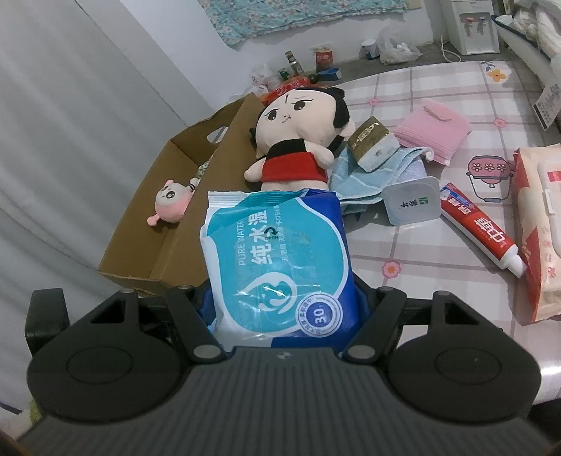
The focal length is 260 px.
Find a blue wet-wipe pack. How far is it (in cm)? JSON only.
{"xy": [275, 252], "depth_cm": 11.5}
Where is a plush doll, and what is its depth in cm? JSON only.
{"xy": [298, 132], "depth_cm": 34.9}
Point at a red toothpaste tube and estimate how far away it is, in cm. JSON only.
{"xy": [458, 209], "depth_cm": 24.3}
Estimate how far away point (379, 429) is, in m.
0.03
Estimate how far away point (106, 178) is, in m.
1.15
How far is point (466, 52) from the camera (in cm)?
99.4
